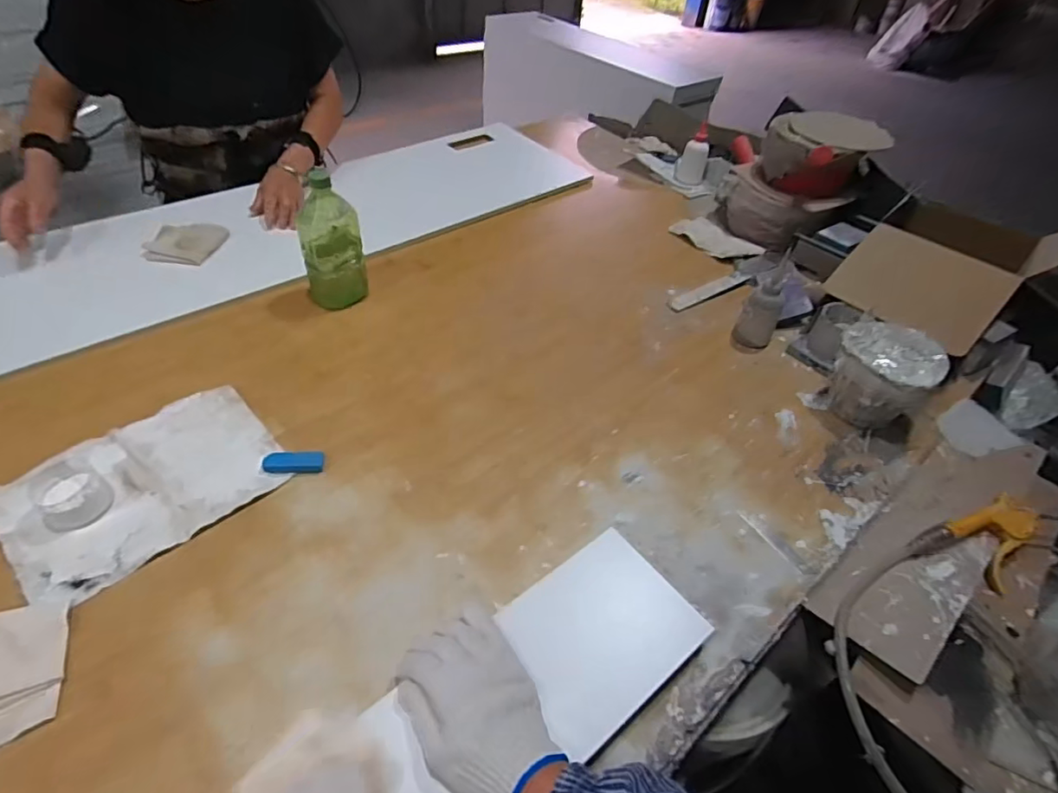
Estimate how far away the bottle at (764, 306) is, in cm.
88.0
